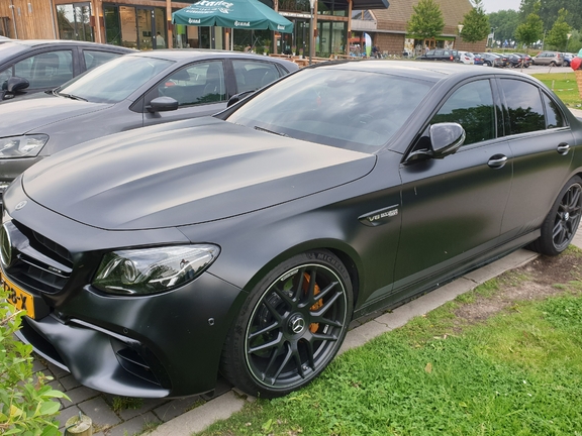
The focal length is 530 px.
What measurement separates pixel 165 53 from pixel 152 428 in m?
4.46

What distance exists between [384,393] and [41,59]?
6.03 m

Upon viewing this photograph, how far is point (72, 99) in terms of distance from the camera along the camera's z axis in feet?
17.7

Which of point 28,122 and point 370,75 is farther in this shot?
point 28,122

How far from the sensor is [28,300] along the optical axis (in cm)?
235

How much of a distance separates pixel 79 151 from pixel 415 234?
204 centimetres

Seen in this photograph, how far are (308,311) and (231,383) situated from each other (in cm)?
51

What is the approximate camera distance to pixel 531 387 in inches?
111

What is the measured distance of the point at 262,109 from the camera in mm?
3779

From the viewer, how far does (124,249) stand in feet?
7.12

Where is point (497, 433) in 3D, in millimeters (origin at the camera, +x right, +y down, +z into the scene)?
(966, 1008, 2466)

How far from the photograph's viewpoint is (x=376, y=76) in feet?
11.8

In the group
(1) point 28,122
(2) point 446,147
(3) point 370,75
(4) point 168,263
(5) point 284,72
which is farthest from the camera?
(5) point 284,72

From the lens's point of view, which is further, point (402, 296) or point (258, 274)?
point (402, 296)

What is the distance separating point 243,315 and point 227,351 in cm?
18

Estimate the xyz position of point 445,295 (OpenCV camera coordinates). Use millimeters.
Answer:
(1146, 575, 3930)

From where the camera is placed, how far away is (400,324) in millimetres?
3441

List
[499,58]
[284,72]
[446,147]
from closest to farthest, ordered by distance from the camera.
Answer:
[446,147], [284,72], [499,58]

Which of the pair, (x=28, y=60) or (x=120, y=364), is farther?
(x=28, y=60)

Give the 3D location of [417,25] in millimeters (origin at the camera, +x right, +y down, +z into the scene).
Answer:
(13285, -20159, 55397)

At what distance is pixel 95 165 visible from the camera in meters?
2.85

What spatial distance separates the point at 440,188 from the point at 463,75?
884 millimetres

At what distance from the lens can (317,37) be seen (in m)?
32.3
